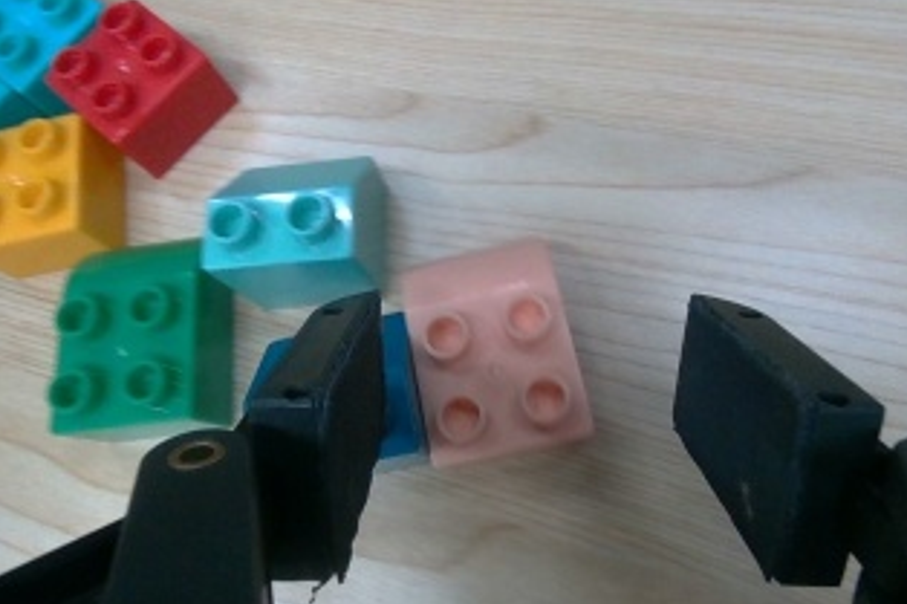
The pink brick located at (498, 374) measures 3.1 centimeters across.
From the lens, the blue brick located at (293, 235) is about 12.6 centimeters away.
